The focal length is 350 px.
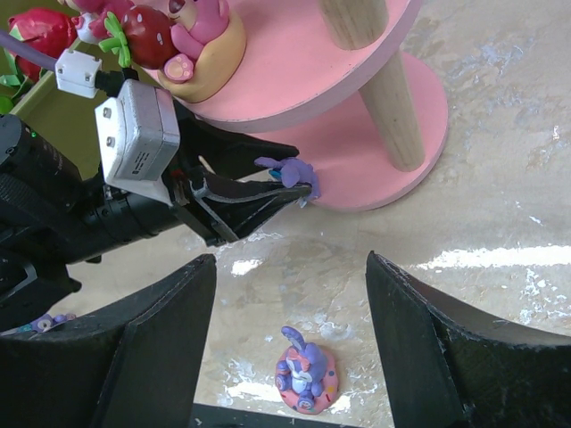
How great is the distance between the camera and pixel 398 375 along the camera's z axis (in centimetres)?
10.4

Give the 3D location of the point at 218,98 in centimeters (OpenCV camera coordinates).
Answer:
(-4.4, -7.2, 20.8)

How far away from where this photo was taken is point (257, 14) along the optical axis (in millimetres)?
214

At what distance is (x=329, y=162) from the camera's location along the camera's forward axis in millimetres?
355

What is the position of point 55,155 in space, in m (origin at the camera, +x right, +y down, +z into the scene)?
(-0.150, -0.041, 0.220)

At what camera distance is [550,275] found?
0.274 m

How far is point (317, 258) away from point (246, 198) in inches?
5.18

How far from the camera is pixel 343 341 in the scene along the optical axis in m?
0.330

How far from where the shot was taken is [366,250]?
34.4 centimetres

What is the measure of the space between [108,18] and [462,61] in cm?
32.5

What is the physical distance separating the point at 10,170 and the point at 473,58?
39.6cm

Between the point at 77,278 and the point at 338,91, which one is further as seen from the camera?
the point at 77,278

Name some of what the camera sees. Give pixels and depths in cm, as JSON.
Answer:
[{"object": "blue-pink bunny toy", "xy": [305, 375], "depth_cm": 29.2}]

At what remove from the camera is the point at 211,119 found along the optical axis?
0.206 m

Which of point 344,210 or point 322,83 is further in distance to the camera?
point 344,210

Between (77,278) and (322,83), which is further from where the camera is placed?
(77,278)

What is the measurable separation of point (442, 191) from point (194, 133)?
0.227 meters

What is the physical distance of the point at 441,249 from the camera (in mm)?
315
